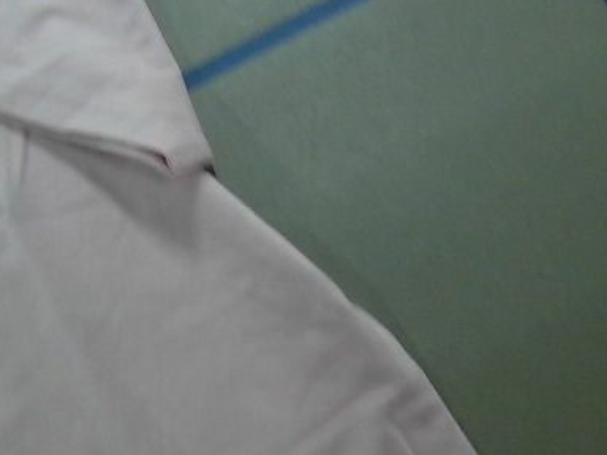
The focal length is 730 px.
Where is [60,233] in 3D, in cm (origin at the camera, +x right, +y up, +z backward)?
(-10.3, -0.2, -30.5)

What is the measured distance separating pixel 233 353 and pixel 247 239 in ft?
0.155

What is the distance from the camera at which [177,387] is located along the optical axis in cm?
27.8

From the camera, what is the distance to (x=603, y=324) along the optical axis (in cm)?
27.6

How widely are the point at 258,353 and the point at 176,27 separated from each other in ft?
0.519

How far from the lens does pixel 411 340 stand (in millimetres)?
279

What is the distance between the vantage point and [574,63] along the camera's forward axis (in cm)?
31.6

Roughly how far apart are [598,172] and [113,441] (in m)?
0.217

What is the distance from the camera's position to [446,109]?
0.313 meters

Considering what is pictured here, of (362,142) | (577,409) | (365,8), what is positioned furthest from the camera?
(365,8)

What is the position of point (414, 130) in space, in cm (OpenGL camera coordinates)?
(4.6, 4.0, -31.1)

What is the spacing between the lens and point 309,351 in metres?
0.280

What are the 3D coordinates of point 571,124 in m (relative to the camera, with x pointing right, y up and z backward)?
(0.108, 0.042, -0.306)

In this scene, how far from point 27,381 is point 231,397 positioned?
0.271ft

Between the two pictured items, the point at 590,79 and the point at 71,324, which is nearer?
the point at 71,324

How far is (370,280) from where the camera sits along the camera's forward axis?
289 millimetres

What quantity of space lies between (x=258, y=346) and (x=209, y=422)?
0.112ft

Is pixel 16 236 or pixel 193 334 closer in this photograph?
pixel 193 334

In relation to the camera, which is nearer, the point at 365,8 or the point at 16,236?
the point at 16,236

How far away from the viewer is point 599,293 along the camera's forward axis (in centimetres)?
28.1

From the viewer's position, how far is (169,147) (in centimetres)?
30.4

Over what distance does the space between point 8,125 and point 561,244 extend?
0.242 m

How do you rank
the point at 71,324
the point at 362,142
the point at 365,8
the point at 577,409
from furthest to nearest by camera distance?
the point at 365,8 > the point at 362,142 > the point at 71,324 > the point at 577,409
